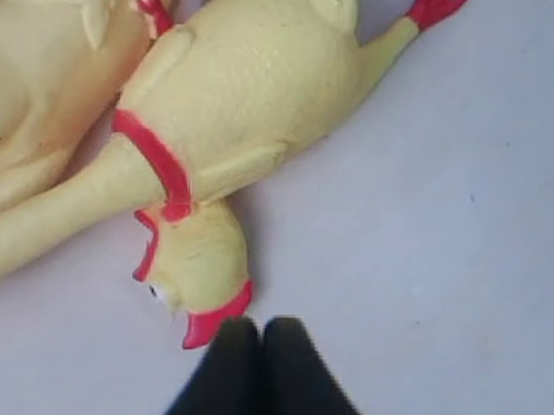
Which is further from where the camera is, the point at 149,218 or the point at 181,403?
the point at 149,218

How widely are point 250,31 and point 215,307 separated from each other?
13.7 cm

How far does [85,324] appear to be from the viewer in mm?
386

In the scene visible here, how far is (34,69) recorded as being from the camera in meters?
0.334

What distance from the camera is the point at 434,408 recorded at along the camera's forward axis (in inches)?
15.73

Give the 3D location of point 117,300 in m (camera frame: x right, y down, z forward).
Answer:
(-0.083, 0.048, 0.391)

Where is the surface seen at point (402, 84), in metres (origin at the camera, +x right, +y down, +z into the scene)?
(0.073, -0.072, 0.436)

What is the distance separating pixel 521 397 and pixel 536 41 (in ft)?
0.677

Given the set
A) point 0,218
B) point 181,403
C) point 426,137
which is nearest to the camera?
point 181,403

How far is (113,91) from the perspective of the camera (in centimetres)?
38.0

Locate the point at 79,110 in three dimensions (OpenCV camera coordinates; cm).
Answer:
(-9.6, -4.8, 36.2)

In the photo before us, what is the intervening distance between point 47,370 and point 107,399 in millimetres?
33

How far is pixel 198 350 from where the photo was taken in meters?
0.391

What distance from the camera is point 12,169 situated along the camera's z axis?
36.3 cm

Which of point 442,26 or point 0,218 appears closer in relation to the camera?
point 0,218

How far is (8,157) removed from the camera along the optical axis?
34.7cm

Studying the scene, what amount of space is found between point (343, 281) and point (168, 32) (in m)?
0.161

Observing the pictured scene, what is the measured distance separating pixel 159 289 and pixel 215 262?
1.22 inches

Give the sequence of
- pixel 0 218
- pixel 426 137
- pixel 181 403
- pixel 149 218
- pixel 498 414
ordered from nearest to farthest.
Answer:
pixel 181 403
pixel 0 218
pixel 149 218
pixel 498 414
pixel 426 137

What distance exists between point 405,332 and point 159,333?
0.130 metres

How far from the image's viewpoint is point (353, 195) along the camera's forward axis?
0.418 m

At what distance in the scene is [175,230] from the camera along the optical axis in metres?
0.375

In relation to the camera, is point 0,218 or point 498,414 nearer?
point 0,218
